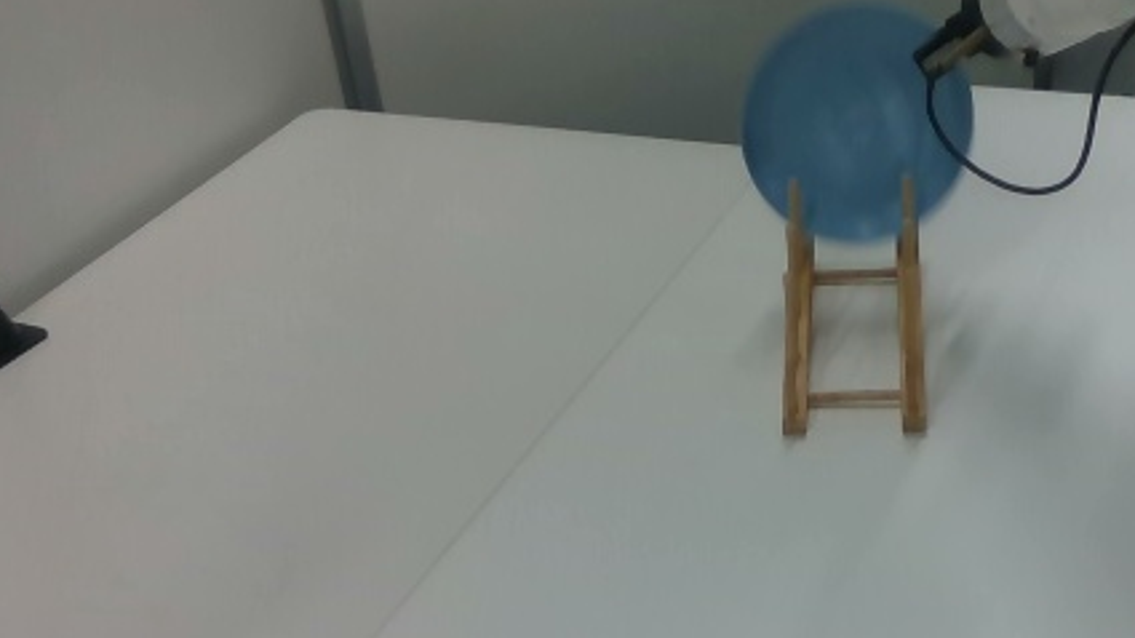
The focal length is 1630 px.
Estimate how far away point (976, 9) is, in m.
1.192
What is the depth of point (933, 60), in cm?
125.5
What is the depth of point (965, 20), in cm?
121.3
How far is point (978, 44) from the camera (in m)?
1.217
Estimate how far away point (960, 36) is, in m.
1.232
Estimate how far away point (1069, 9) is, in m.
1.059
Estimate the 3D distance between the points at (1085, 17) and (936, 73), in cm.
21.3
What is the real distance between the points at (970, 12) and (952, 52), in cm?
5.1
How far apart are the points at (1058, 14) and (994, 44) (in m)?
0.125
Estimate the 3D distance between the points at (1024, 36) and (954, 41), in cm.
11.6
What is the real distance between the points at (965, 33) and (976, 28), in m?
0.020
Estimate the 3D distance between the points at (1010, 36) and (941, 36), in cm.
15.9
